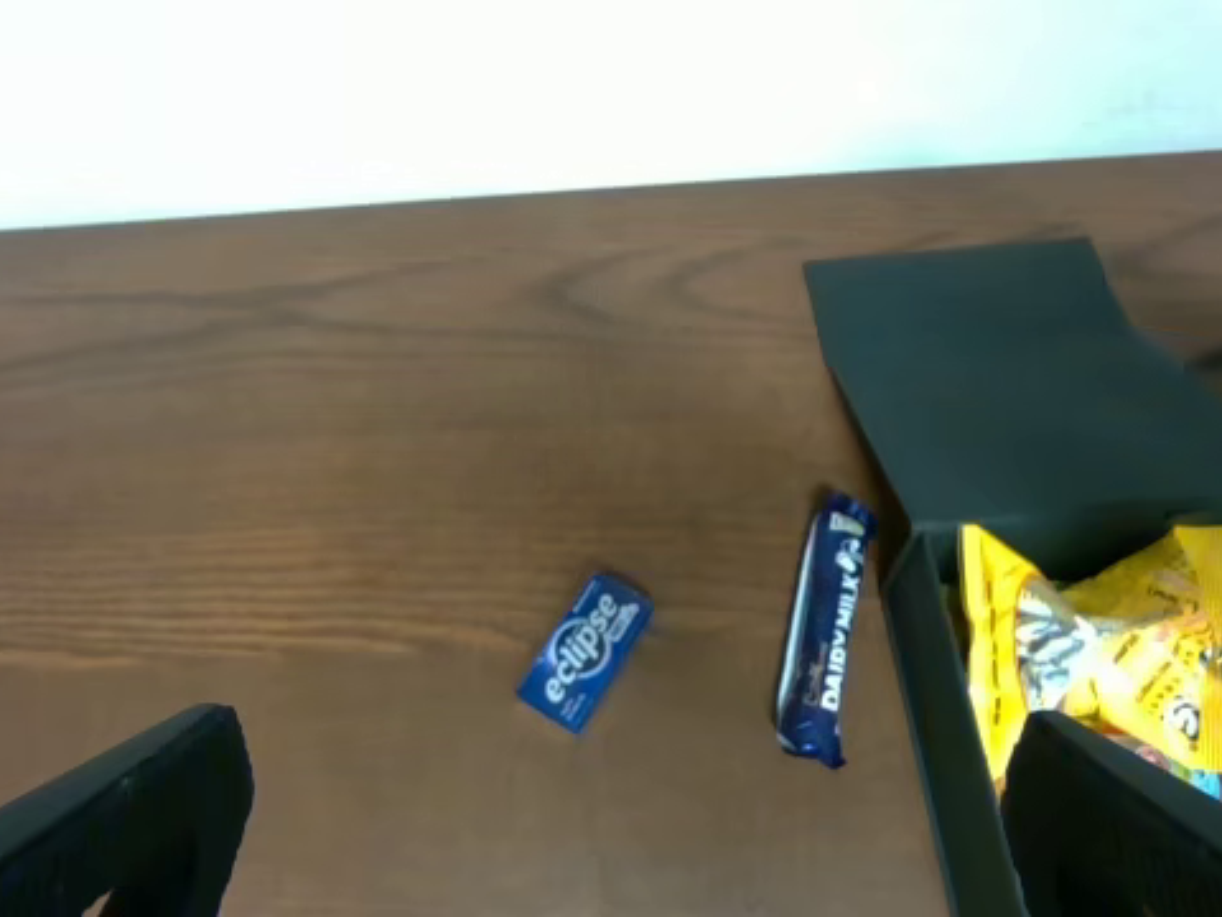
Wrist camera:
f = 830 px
If the image were wrongly displayed as its mirror image, which way would one look from the lid to find the blue Oreo packet at [581, 658], left or right? right
Which side of the lid would you tap to send it away from the middle of the picture, left or right? left
Suppose a haze effect is added that grows stronger toward the top of the picture; which of the blue Oreo packet at [581, 658] or the lid looks hazier? the lid
